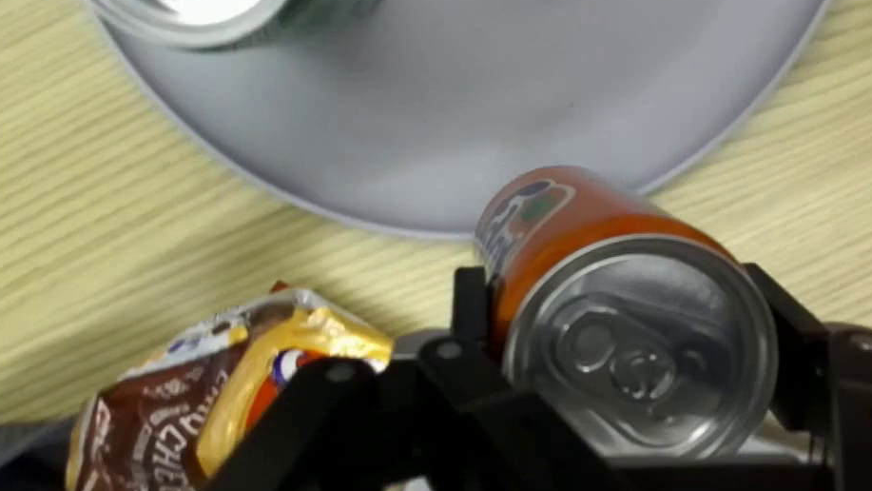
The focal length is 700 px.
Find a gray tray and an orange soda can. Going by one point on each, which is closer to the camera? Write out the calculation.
Gray tray: pixel (586, 30), depth ≈ 24.6 cm
Orange soda can: pixel (632, 324), depth ≈ 14.1 cm
Compare the depths: 14.1 < 24.6
Answer: orange soda can
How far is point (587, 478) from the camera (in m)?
0.086
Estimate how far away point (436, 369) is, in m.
0.119
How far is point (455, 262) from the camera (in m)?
0.268
